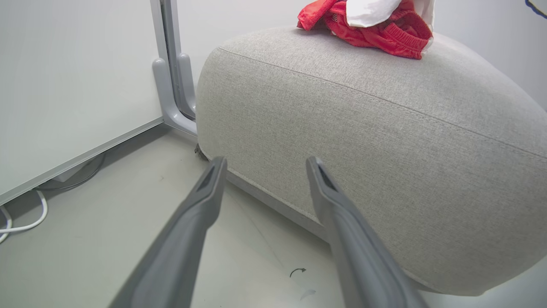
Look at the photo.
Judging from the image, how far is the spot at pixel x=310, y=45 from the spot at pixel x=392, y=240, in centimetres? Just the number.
30.2
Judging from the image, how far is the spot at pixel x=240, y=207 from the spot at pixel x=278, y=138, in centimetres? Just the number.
25.3
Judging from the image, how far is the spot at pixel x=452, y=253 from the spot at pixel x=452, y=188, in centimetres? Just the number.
9.1
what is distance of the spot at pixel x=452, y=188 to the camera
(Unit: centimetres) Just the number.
21.5
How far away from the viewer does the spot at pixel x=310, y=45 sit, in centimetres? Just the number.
31.5
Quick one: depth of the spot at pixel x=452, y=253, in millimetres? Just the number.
241
